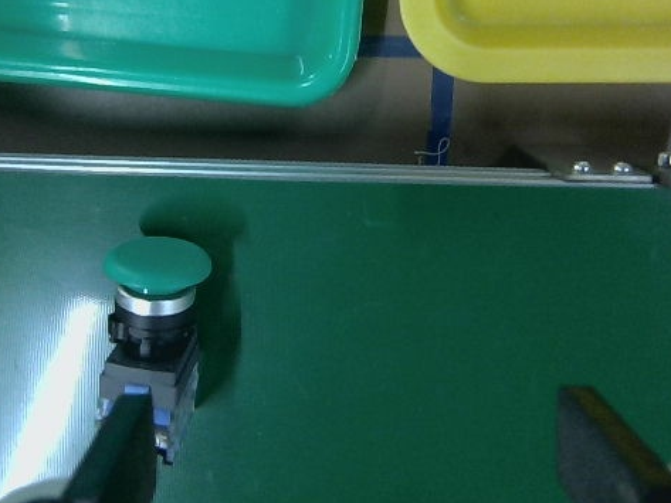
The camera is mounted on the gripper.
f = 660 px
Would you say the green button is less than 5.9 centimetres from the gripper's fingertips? nope
